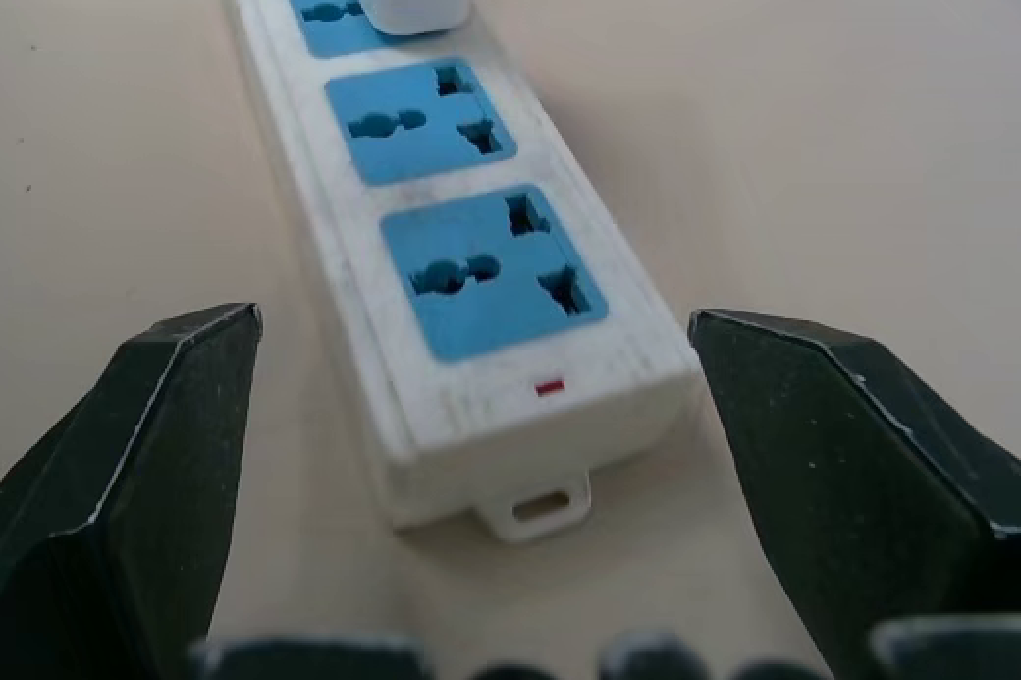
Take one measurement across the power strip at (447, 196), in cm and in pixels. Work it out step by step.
True size ≈ 5.7 cm
Endpoints: (309, 240), (573, 156)
Size in pixels = √((573 - 309)² + (240 - 156)²) = 277 px
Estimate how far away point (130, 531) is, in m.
0.061
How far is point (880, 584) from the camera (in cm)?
6.7
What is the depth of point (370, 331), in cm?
13.3
